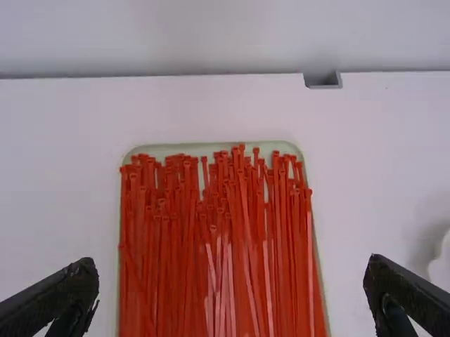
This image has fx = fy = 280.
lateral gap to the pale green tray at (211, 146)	1.2 inches left
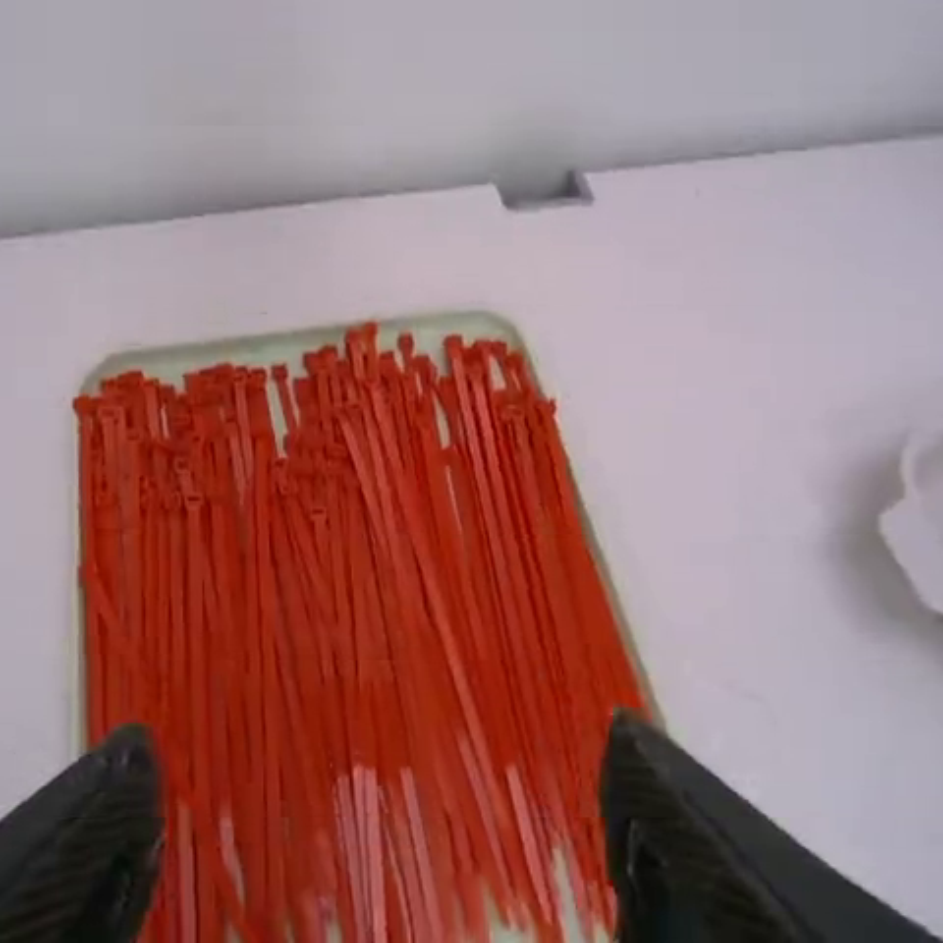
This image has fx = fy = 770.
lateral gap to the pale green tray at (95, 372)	6.5 inches left
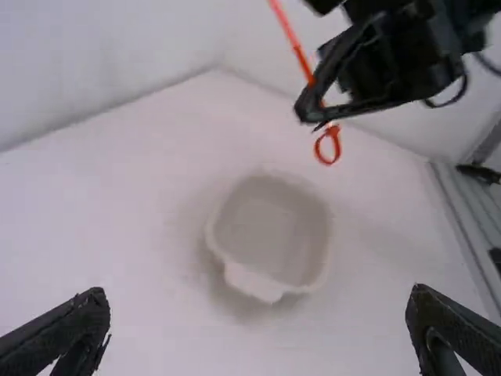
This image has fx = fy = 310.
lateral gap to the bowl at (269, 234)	0.6 inches right
